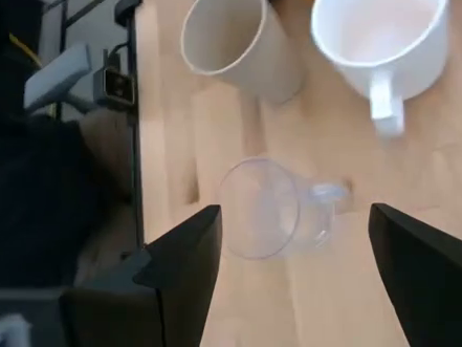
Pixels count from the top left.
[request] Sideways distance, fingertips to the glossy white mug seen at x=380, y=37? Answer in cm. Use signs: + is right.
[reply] +7.0
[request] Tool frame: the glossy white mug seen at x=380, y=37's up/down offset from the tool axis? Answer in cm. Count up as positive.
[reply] +5.4
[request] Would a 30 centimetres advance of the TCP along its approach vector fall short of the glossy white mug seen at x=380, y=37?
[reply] no
